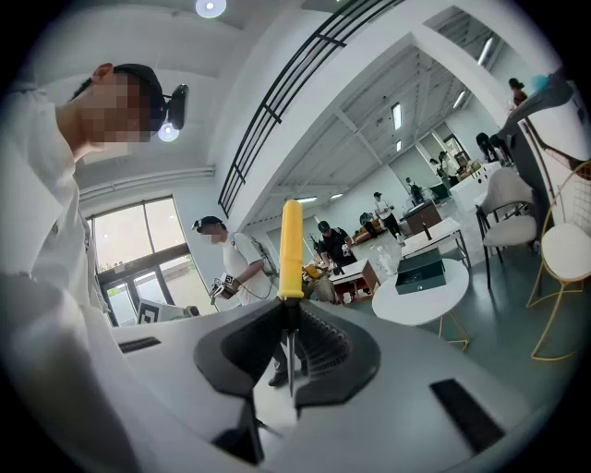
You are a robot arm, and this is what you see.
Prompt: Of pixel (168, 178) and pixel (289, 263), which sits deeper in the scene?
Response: Pixel (168, 178).

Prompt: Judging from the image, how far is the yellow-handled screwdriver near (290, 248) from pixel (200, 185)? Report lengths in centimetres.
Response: Approx. 502 centimetres.

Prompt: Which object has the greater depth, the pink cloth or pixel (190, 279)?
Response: This image doesn't seem to have a pink cloth in it.

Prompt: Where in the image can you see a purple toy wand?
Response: I can't find the purple toy wand in this picture.

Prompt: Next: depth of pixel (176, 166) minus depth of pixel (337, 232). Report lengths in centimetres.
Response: Approx. 88 centimetres.

